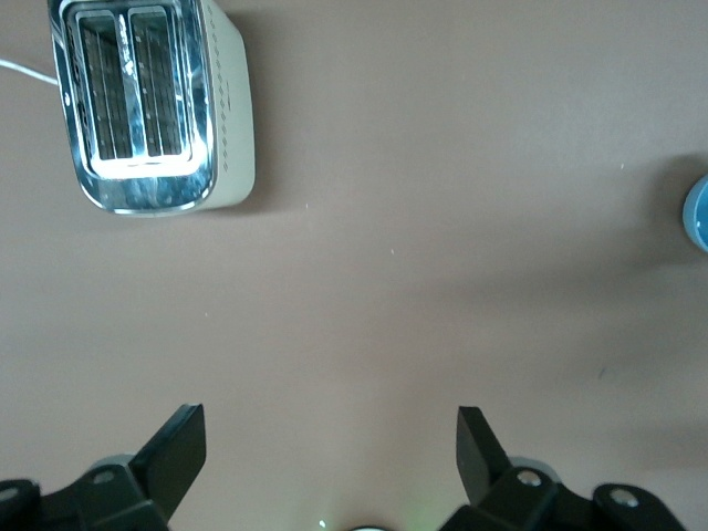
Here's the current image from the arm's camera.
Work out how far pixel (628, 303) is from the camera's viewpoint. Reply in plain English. From where the picture was taken, pixel (628, 303) is about 24.6 inches away.
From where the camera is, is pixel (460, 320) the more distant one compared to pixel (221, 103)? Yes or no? yes
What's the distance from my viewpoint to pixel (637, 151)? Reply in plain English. Pixel (637, 151) appears at a camera distance of 23.0 inches.
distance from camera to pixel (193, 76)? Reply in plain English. The range from the camera to pixel (193, 76) is 17.0 inches.
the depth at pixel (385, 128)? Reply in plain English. Pixel (385, 128) has a depth from the camera of 23.3 inches.
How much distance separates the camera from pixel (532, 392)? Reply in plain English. The distance from the camera to pixel (532, 392) is 25.9 inches.
